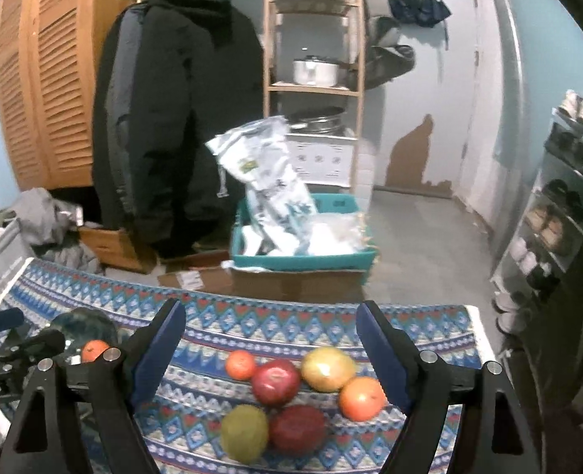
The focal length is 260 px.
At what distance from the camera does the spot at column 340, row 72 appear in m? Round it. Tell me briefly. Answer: The spot at column 340, row 72 lies at roughly 0.75 metres from the camera.
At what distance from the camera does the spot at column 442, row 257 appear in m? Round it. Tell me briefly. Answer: The spot at column 442, row 257 lies at roughly 1.16 metres from the camera.
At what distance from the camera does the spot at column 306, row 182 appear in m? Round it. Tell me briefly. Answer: The spot at column 306, row 182 lies at roughly 0.82 metres from the camera.
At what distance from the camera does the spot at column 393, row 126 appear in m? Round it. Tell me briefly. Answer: The spot at column 393, row 126 lies at roughly 1.43 metres from the camera.
